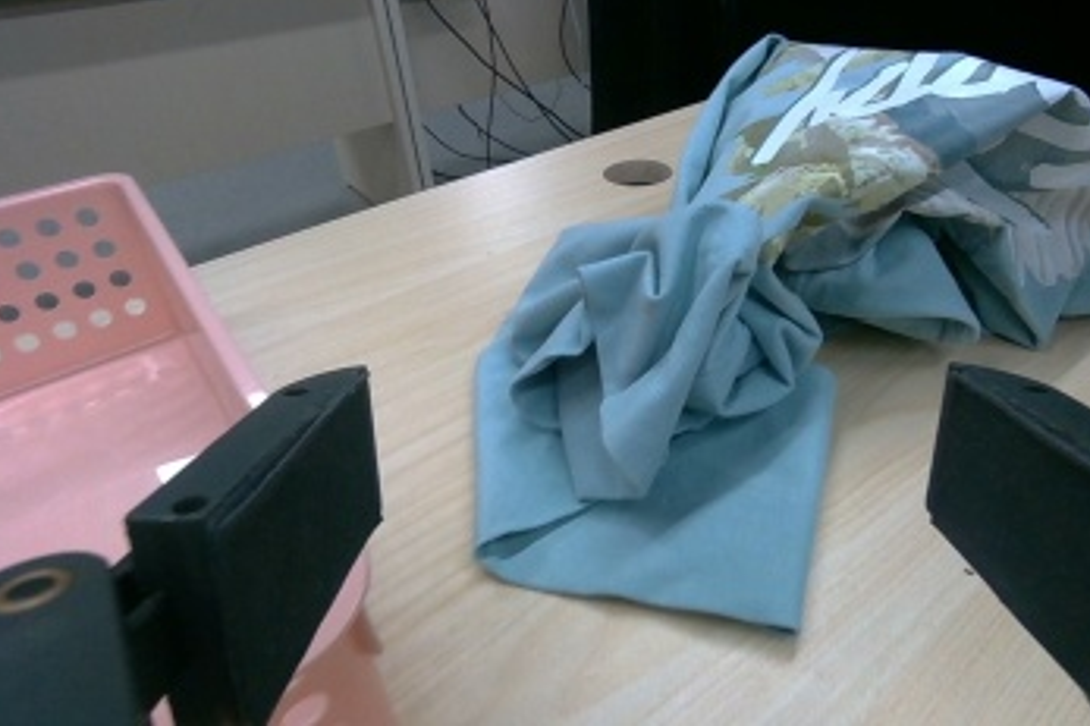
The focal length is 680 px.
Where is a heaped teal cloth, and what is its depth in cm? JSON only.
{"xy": [903, 180], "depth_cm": 22.9}
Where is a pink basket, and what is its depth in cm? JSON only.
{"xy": [92, 375], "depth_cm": 32.2}
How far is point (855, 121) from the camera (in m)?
0.244
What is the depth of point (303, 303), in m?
0.368
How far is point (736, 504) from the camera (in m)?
0.226
